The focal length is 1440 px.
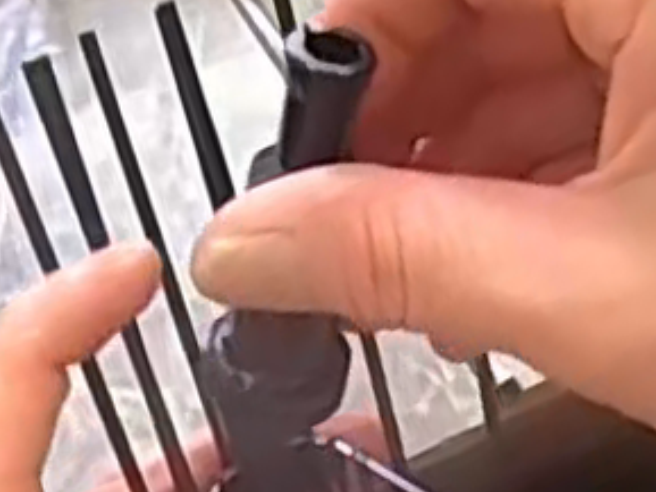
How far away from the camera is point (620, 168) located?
0.193 meters

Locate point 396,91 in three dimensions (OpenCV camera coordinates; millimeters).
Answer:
(11, -24, 225)

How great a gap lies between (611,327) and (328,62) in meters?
0.056

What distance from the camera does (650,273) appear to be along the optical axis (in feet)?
0.613

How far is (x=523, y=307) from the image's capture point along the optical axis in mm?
193

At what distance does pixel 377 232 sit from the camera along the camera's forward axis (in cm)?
19.9

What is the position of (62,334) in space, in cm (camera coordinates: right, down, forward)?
(-4.0, 1.3, 22.1)

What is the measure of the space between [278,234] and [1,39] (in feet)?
1.063

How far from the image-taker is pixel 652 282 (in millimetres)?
187

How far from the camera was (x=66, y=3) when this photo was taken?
1.697 feet

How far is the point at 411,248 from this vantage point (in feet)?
0.650

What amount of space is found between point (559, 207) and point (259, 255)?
0.140ft

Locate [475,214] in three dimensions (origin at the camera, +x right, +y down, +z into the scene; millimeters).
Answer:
(20, -4, 198)

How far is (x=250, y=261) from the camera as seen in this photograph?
8.08 inches

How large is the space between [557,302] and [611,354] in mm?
10

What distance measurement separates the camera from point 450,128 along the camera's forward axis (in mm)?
238
